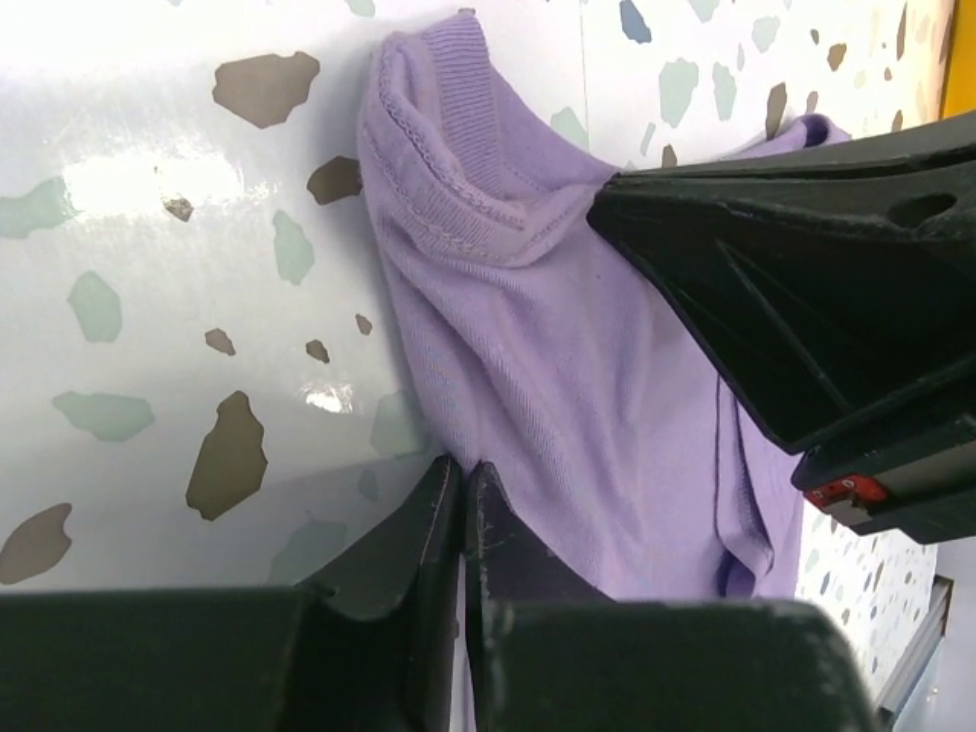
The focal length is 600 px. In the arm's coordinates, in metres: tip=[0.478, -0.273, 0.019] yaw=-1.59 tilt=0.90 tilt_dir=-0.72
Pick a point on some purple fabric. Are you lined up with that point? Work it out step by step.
Purple fabric: at (557, 369)
Where the gripper would land if it went straight down: (450, 462)
Gap right in the picture ≈ 0.034 m
Gap up in the picture ≈ 0.021 m
Picture right, in the arm's axes = (cos(yaw), sin(yaw)) = (cos(-1.59), sin(-1.59)) = (-0.019, -1.000)
Picture up, in the arm's axes = (-sin(yaw), cos(yaw)) = (1.000, -0.019)
Move = gap right · picture right + gap up · picture up = 0.034 · (-0.019, -1.000) + 0.021 · (1.000, -0.019) = (0.020, -0.034) m
New position = tip + move = (0.478, -0.273) + (0.020, -0.034) = (0.498, -0.307) m
Distance to move = √(0.020² + (-0.034)²) = 0.039 m
Lined up (within 0.02 m)? 0.039 ≥ 0.02, so no
